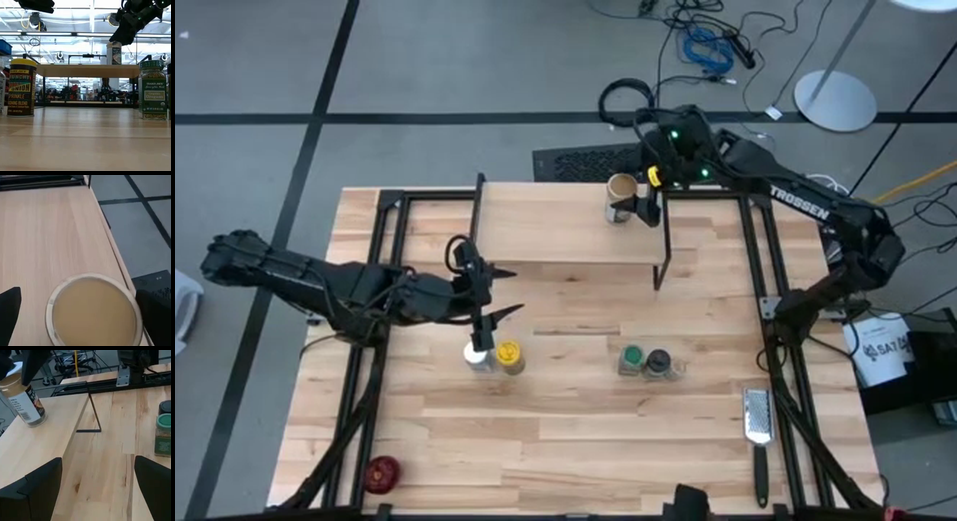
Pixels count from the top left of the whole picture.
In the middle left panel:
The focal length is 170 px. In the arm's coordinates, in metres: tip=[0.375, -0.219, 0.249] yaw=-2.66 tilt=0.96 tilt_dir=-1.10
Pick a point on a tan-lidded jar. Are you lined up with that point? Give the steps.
Tan-lidded jar: at (93, 314)
Spot straight below the gripper: (79, 295)
Gap right in the image ≈ 0.008 m
Gap up in the image ≈ -0.012 m
Image right, in the arm's axes = (cos(yaw), sin(yaw)) = (cos(-2.66), sin(-2.66)) = (-0.886, -0.463)
Image up, in the arm's axes = (-sin(yaw), cos(yaw)) = (0.463, -0.886)
Move = gap right × image right + gap up × image up = 0.008 × (-0.886, -0.463) + (-0.012) × (0.463, -0.886) = (-0.013, 0.007) m
Goal = tip + move = (0.375, -0.219) + (-0.013, 0.007) = (0.362, -0.212) m
Length of the move = √((-0.013)² + 0.007²) = 0.015 m
Lined up (within 0.02 m)? 0.015 < 0.02, so yes
